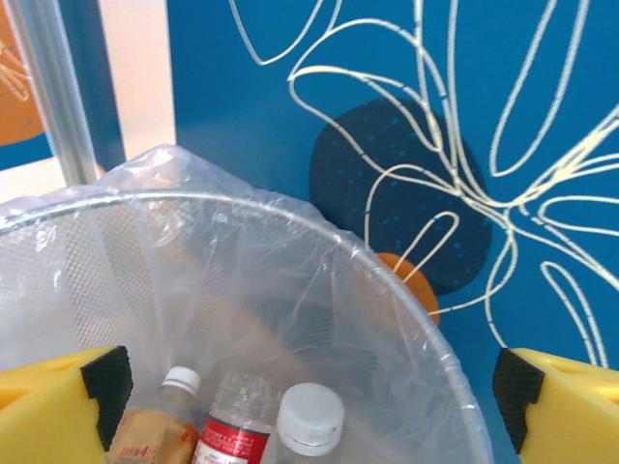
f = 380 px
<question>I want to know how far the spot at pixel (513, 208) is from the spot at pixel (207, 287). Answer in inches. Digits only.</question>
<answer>7.9</answer>
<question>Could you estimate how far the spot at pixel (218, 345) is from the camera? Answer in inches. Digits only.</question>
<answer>12.1</answer>
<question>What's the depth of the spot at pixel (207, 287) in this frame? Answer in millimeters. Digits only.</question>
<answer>272</answer>
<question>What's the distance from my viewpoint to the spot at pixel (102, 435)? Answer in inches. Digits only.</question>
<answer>3.3</answer>
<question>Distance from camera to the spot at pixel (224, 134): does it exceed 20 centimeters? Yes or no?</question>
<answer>Yes.</answer>
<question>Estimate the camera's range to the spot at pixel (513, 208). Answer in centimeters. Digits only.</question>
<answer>15.3</answer>
